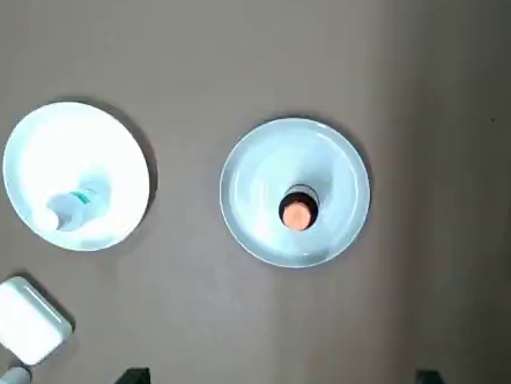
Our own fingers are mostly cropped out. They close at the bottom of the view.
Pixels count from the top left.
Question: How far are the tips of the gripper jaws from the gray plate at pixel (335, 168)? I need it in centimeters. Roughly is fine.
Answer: approx. 42 cm

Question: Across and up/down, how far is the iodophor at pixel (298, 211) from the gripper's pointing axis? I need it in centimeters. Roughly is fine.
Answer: 1 cm to the left / 3 cm up

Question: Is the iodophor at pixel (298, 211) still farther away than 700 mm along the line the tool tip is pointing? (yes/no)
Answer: no

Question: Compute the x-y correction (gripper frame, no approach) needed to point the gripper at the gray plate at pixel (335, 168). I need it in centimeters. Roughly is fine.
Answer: 3 cm to the right / 8 cm up

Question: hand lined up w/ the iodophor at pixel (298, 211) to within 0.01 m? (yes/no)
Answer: no

